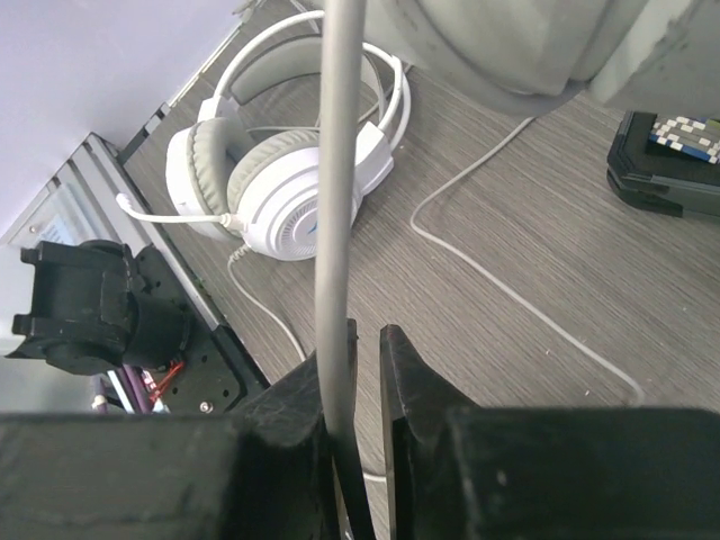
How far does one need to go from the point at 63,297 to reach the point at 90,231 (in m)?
0.255

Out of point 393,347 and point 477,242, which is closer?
point 393,347

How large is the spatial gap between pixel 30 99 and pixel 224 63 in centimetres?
21.8

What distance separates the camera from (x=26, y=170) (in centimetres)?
59.4

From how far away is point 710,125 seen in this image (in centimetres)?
25.7

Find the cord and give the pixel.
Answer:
[338,169]

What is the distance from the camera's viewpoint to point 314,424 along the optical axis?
7.2 cm

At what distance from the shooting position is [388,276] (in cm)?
38.4

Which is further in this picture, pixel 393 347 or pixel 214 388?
pixel 214 388

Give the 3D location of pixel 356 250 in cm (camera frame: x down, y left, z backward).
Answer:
(-1.6, 0.3, -40.4)

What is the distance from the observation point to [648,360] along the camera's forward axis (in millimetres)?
292

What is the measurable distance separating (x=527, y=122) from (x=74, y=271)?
0.343m

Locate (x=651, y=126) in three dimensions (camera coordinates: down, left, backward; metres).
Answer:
(-0.085, -0.172, -0.280)

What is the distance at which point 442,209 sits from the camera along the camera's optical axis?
0.380 metres

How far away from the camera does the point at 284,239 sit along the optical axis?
1.162 feet

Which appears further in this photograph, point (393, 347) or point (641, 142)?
point (641, 142)

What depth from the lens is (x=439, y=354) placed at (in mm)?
350

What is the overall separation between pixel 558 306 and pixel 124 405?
0.395 metres
